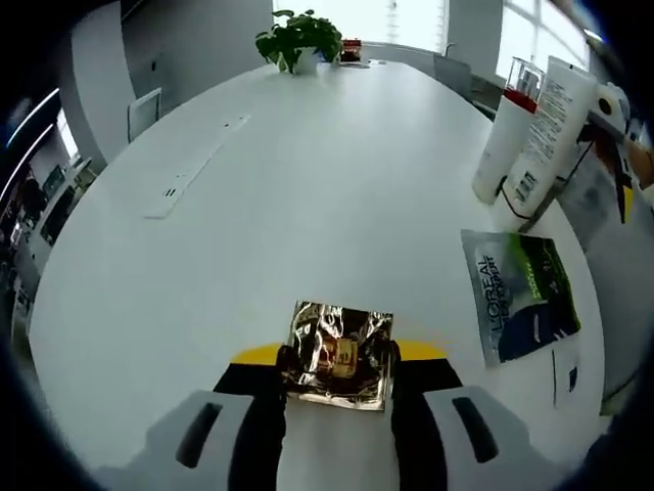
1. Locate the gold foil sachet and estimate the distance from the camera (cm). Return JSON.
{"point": [338, 355], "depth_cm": 10.7}
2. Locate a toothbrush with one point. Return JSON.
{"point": null}
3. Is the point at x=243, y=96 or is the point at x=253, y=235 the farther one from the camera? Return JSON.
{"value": "point at x=243, y=96"}
